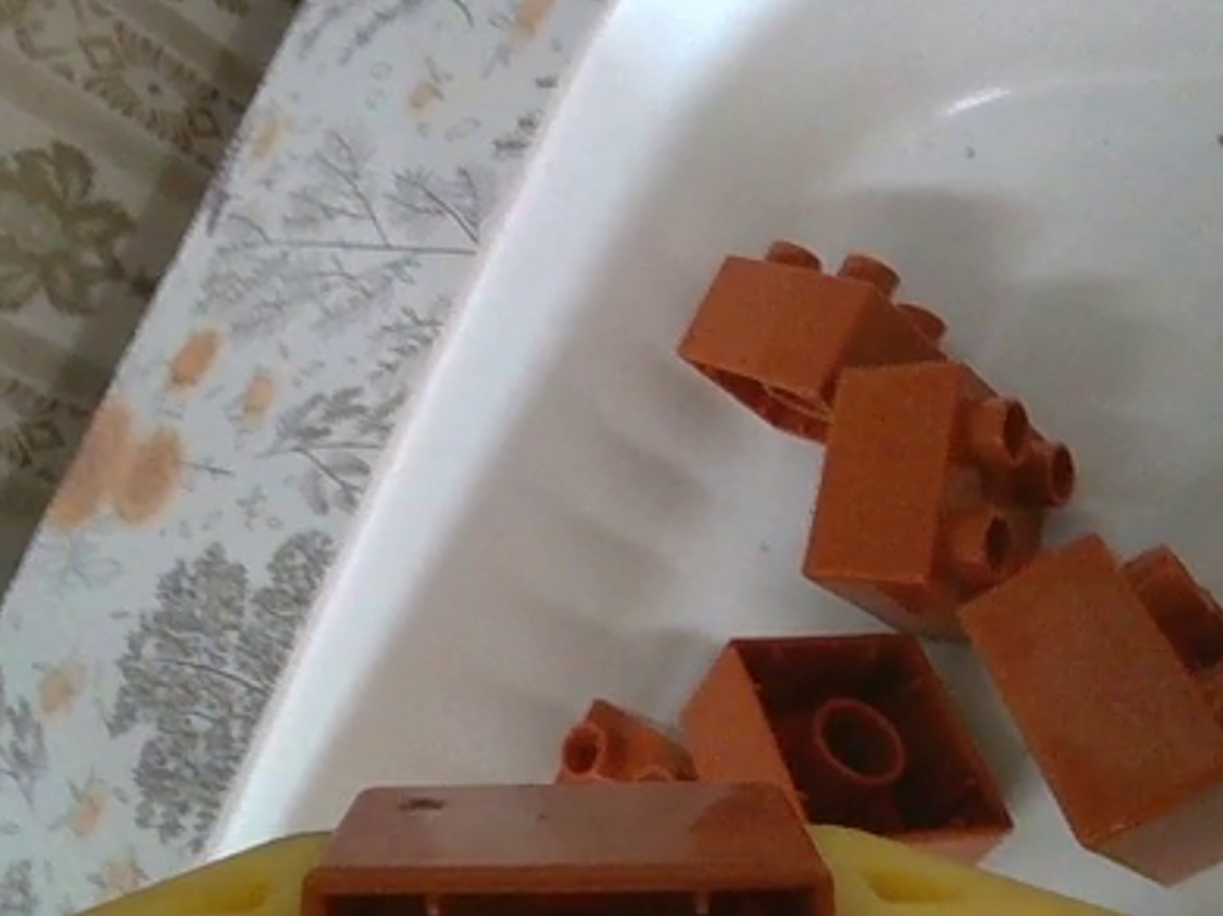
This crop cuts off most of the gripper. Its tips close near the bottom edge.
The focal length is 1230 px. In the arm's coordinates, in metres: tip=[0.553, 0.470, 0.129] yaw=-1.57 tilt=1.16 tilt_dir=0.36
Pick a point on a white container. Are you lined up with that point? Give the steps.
White container: at (578, 149)
Where the gripper would land if lowered straight down: (570, 892)
Gap right in the image ≈ -0.022 m
Gap up in the image ≈ 0.124 m
Image right, in the arm's axes = (cos(yaw), sin(yaw)) = (cos(-1.57), sin(-1.57)) = (0.001, -1.000)
Image up, in the arm's axes = (-sin(yaw), cos(yaw)) = (1.000, 0.001)
Move = gap right × image right + gap up × image up = -0.022 × (0.001, -1.000) + 0.124 × (1.000, 0.001) = (0.124, 0.022) m
Goal = tip + move = (0.553, 0.470) + (0.124, 0.022) = (0.677, 0.492) m
Length of the move = √(0.124² + 0.022²) = 0.126 m
Lined up (within 0.02 m)? 0.126 ≥ 0.02, so no
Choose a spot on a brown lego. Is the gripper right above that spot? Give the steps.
Brown lego: at (572, 883)
Where the gripper would land if lowered straight down: (570, 892)
Gap right in the image ≈ 0.013 m
Gap up in the image ≈ -0.004 m
Image right, in the arm's axes = (cos(yaw), sin(yaw)) = (cos(-1.57), sin(-1.57)) = (0.001, -1.000)
Image up, in the arm's axes = (-sin(yaw), cos(yaw)) = (1.000, 0.001)
Move = gap right × image right + gap up × image up = 0.013 × (0.001, -1.000) + (-0.004) × (1.000, 0.001) = (-0.004, -0.013) m
Goal = tip + move = (0.553, 0.470) + (-0.004, -0.013) = (0.549, 0.457) m
Length of the move = √((-0.004)² + (-0.013)²) = 0.014 m
Lined up (within 0.02 m)? 0.014 < 0.02, so yes
